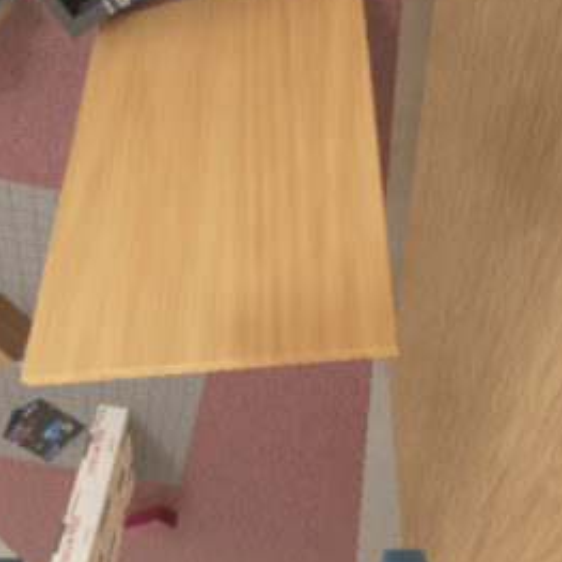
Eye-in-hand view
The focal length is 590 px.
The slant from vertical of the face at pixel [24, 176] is 89°.
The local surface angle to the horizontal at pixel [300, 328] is 76°.
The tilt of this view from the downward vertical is 45°.
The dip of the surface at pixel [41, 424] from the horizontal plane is 34°.
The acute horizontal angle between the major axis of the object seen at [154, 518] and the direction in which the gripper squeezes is 40°.
